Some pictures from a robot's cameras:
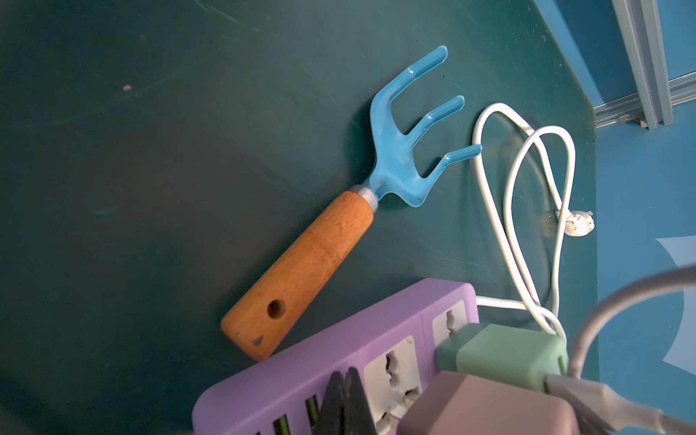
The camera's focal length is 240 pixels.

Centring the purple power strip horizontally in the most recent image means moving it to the right.
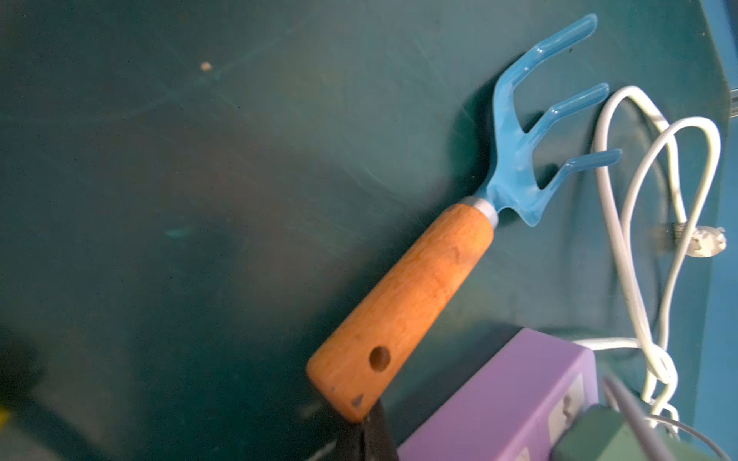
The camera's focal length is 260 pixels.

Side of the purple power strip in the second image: right.
